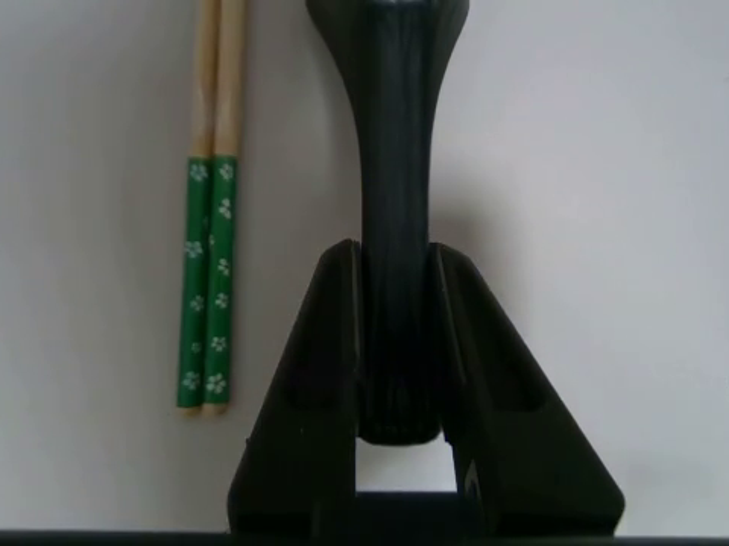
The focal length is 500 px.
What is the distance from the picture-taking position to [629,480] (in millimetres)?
152

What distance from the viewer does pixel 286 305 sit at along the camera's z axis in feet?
0.499

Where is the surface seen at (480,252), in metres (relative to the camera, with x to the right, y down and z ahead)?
(0.035, -0.006, 0.151)

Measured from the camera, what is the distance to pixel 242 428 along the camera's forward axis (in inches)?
5.95

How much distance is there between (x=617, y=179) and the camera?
150 millimetres

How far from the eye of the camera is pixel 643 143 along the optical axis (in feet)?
0.491

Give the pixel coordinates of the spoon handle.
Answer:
(394, 213)

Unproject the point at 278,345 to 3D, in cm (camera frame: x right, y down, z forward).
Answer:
(-2.7, 2.2, 15.2)

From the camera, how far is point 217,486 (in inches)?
5.92

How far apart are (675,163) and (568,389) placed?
0.076 meters

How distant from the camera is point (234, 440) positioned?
151 millimetres

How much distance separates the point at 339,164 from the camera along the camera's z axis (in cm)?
15.2
